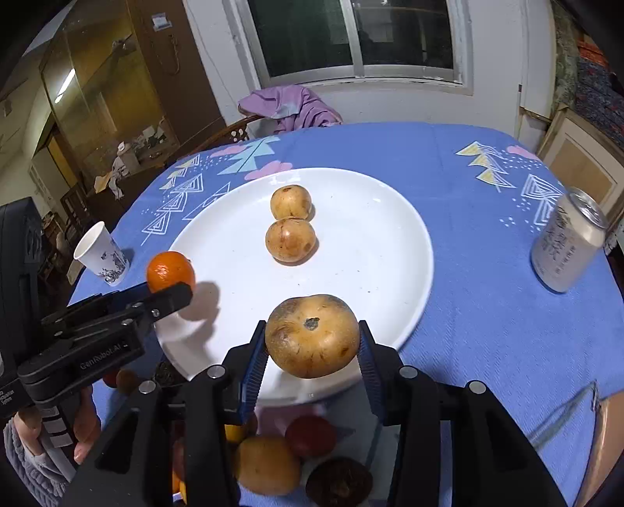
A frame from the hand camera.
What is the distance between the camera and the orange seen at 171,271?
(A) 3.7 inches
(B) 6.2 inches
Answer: B
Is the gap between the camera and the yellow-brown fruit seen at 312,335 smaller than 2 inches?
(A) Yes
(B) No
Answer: B
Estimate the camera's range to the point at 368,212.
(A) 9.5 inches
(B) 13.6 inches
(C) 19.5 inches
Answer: A
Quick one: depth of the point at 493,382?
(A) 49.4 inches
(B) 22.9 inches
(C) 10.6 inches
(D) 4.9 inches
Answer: D
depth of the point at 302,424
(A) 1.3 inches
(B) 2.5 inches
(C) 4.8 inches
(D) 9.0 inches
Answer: C
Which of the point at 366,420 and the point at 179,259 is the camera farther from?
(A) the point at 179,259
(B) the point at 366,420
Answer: A
